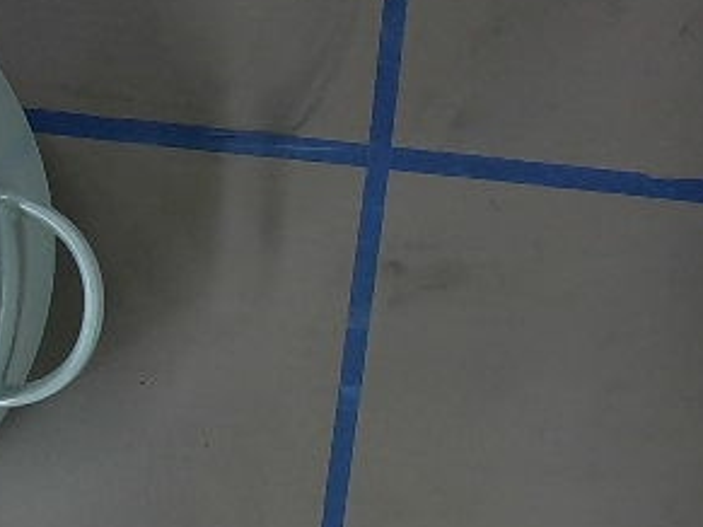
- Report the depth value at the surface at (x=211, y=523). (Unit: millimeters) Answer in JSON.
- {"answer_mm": 493}
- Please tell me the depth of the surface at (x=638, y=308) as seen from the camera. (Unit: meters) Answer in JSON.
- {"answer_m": 0.500}
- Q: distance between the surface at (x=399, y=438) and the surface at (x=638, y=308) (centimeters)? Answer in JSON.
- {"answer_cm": 12.0}
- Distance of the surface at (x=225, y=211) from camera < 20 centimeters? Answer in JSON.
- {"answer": false}
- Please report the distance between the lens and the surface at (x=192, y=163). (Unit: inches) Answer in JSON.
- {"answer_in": 18.8}
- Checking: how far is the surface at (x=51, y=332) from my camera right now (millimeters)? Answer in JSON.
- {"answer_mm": 476}
